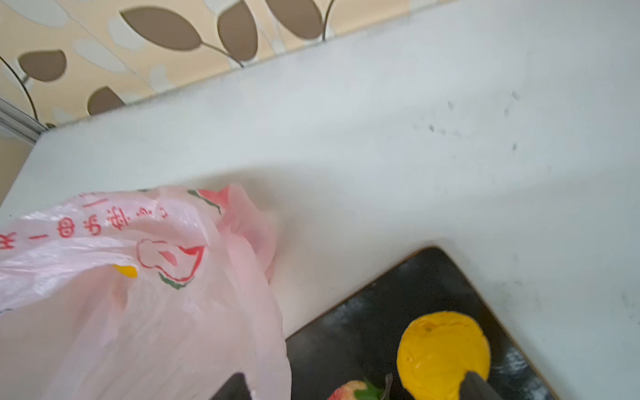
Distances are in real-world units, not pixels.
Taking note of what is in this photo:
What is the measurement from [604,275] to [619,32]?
0.275m

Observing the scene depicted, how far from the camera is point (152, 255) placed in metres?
0.226

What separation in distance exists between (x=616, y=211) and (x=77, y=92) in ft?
2.878

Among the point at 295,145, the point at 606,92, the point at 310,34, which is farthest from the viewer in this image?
the point at 310,34

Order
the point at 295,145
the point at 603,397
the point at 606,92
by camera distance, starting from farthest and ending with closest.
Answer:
the point at 295,145 → the point at 606,92 → the point at 603,397

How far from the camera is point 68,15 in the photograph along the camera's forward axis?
553 millimetres

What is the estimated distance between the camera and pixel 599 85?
0.299 m

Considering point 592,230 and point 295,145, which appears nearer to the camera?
point 592,230

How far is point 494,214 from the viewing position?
0.279 metres

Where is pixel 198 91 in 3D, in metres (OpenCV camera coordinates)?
(-0.210, -0.179, 0.586)

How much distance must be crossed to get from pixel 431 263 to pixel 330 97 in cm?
27.5

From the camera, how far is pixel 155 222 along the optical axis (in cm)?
26.2

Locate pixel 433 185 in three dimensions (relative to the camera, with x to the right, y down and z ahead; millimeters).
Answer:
(122, -14, 319)

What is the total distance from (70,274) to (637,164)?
479mm

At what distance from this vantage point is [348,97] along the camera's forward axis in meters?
0.434

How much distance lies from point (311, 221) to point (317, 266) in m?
0.054

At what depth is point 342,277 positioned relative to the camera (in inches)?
12.21

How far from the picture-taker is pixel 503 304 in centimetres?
24.2

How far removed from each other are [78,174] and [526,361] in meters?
0.708

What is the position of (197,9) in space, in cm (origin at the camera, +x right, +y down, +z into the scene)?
(-18.9, -28.0, 52.7)

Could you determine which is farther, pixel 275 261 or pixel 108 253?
pixel 275 261

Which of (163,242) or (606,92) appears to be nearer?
(163,242)

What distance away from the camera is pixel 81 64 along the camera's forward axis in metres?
0.627
